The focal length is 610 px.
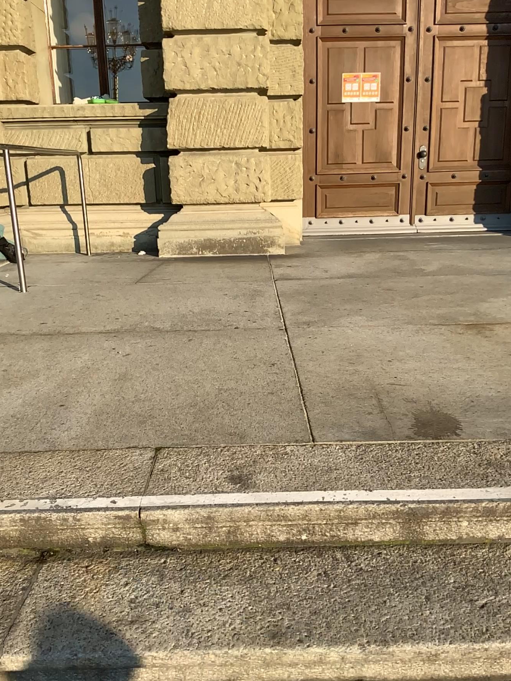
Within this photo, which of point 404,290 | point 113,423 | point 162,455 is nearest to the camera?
point 162,455

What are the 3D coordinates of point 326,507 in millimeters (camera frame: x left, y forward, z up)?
(-180, 1551, -419)

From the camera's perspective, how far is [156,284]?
4.32m

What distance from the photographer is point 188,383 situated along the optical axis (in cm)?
239

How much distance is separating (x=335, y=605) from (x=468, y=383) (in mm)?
1197

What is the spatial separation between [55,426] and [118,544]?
1.84 feet

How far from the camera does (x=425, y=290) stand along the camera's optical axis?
3.88 metres

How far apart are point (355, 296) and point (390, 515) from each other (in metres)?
2.35

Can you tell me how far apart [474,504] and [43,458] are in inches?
47.3

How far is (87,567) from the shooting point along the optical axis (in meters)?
1.52

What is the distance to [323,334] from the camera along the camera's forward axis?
302cm

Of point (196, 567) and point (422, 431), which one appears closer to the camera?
point (196, 567)

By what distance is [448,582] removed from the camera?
1449mm

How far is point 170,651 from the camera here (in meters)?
1.33

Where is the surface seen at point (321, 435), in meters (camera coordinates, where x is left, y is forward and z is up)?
(-0.20, 1.91, -0.29)

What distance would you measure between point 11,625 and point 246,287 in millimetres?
3004

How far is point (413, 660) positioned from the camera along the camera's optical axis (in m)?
1.34

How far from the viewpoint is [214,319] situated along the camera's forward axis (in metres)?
3.34

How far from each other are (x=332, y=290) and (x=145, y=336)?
1452 mm

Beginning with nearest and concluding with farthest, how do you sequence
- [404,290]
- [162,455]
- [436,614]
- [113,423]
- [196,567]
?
[436,614]
[196,567]
[162,455]
[113,423]
[404,290]

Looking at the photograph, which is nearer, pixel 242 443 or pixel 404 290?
pixel 242 443

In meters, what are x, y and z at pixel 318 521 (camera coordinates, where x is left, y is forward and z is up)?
(-0.16, 1.58, -0.46)

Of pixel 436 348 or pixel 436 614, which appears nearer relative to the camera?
pixel 436 614
